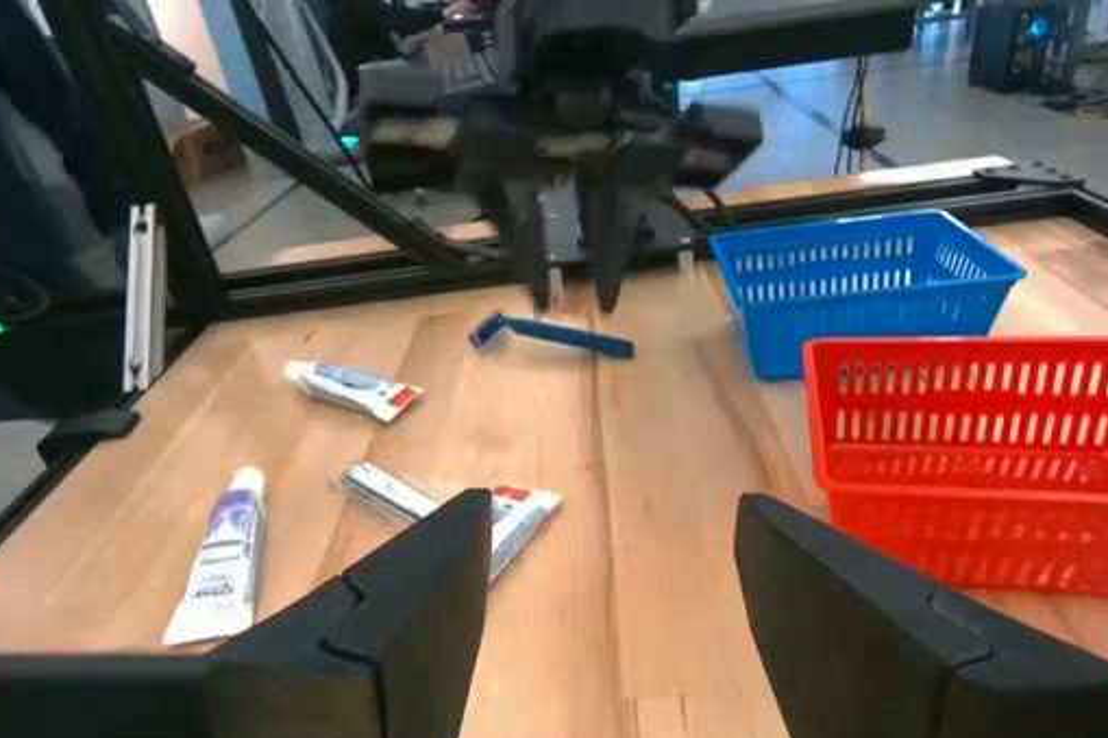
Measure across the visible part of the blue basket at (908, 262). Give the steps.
True size ≈ 14.7 cm
Edges: (733, 308), (1023, 275)
Apparent size = √((1023 − 733)² + (308 − 275)²) = 292 px
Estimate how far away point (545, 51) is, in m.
0.295
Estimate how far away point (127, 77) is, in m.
0.510
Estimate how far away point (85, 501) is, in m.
0.407
